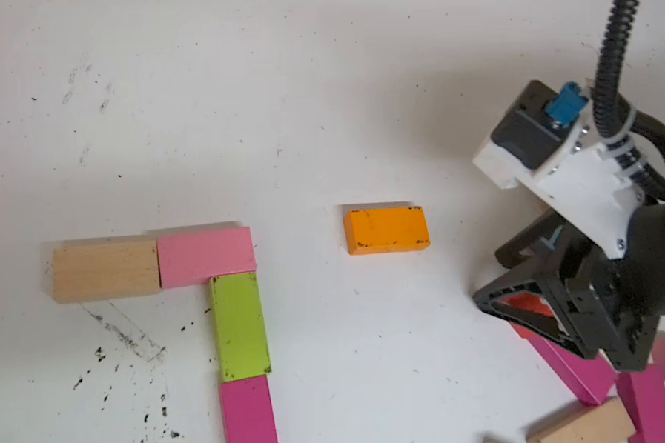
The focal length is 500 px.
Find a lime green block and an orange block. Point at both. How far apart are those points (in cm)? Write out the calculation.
Lime green block: pixel (231, 289), depth: about 30.7 cm
Orange block: pixel (385, 230), depth: about 34.6 cm
Difference across the image: about 10.8 cm
Depth difference = 34.6 - 30.7 = 3.9 cm
Total distance = sqrt(difference across the image^2 + depth difference^2) = sqrt(10.8^2 + 3.9^2) = 11.5 cm
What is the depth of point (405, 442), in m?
0.313
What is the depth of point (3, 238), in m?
0.301
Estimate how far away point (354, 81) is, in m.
0.401
